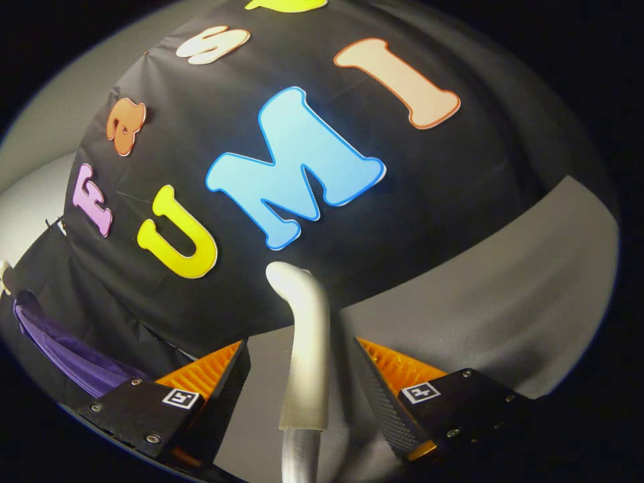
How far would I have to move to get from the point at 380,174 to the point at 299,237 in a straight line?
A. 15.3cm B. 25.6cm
B.
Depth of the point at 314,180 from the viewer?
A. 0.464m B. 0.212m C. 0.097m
A.
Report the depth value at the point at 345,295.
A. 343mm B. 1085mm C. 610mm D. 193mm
C.
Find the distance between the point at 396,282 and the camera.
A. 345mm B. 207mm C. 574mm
C.
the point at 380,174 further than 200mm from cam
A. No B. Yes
B.
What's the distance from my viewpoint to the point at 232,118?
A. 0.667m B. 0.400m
B.
